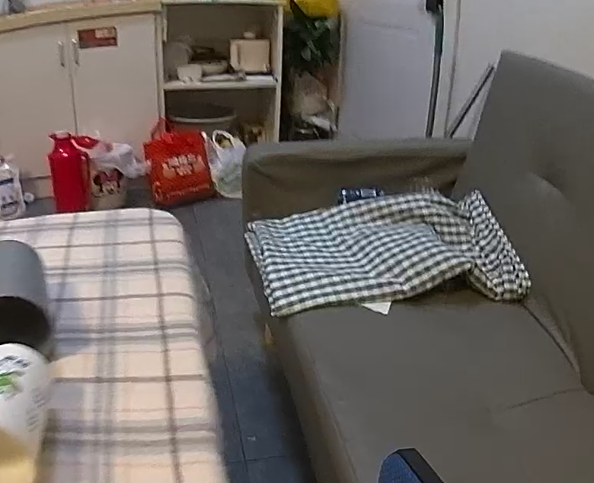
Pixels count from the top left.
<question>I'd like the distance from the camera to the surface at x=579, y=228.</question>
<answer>about 74.9 centimetres</answer>
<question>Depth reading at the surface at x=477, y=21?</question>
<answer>about 115.7 centimetres</answer>
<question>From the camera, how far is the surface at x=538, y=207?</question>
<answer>about 85.2 centimetres</answer>
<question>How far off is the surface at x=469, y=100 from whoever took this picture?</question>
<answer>about 116.7 centimetres</answer>
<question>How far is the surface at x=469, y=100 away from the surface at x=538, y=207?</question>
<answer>about 43.5 centimetres</answer>
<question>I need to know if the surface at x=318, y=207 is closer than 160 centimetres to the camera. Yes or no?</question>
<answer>yes</answer>
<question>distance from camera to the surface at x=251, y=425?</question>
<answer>about 90.1 centimetres</answer>
